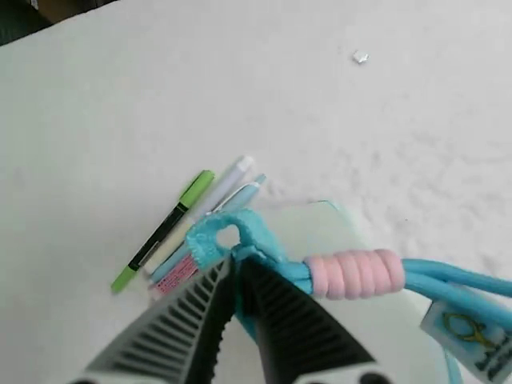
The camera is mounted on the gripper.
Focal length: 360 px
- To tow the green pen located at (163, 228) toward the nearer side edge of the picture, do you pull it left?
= yes
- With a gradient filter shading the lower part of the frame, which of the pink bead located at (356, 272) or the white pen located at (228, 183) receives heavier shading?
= the pink bead
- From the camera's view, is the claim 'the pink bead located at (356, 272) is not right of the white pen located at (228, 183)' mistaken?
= yes
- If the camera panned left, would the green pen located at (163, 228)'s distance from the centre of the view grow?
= no
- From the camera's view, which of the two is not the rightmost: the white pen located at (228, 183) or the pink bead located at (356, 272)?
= the white pen
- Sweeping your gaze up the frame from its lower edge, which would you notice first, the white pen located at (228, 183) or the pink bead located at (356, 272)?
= the pink bead
